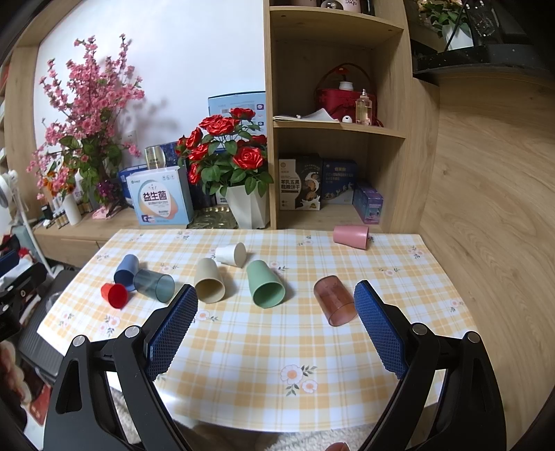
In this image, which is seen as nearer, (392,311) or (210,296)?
(392,311)

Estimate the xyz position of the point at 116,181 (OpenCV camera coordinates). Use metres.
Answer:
(-0.887, -0.277, 0.951)

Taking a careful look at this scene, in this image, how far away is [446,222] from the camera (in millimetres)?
503

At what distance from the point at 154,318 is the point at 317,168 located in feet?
2.684

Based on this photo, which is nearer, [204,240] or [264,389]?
[264,389]

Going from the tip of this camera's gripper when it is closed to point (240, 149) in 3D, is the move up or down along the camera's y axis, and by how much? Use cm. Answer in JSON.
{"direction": "up", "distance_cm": 26.1}

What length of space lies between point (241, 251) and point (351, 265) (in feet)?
0.997

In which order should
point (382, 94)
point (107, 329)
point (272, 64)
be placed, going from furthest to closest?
point (382, 94)
point (272, 64)
point (107, 329)

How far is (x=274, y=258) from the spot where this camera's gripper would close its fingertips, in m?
0.470

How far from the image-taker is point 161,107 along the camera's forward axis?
0.845m

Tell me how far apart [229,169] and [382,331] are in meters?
0.578

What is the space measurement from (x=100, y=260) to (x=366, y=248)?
2.992 feet

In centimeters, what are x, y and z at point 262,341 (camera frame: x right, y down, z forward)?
(-2.3, 21.4, 37.5)

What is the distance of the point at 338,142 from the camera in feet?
2.856

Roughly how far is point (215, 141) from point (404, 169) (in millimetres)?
579

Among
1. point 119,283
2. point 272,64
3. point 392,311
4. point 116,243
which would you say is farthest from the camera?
point 116,243

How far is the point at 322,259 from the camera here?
1.929 feet

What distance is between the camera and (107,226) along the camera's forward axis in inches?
34.39

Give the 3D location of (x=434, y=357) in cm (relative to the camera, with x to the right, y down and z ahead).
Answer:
(5.8, 4.6, 5.1)

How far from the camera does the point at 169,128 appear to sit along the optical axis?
90.3 centimetres

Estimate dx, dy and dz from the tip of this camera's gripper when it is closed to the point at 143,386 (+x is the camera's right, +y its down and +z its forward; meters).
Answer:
(-0.041, 0.012, -0.085)

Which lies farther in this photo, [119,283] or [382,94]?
[382,94]

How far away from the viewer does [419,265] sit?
53.3cm

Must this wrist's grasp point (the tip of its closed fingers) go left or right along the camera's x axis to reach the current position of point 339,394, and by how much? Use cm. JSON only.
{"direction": "right", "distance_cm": 10.8}

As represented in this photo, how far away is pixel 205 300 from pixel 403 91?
0.815 metres

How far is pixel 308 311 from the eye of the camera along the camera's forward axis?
43.5cm

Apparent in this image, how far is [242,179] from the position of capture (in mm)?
597
